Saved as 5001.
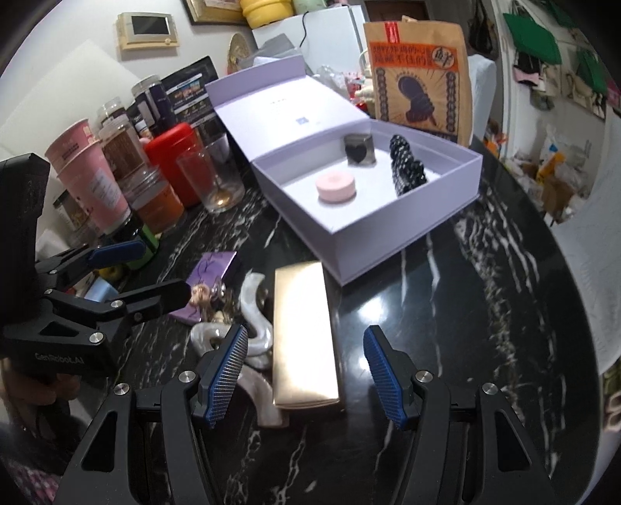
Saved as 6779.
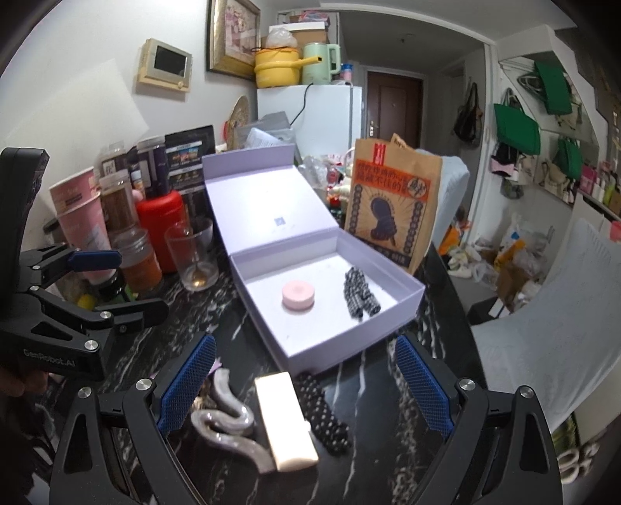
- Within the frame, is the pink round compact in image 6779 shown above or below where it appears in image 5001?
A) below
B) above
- A
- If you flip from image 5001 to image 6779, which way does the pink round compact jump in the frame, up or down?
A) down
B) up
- A
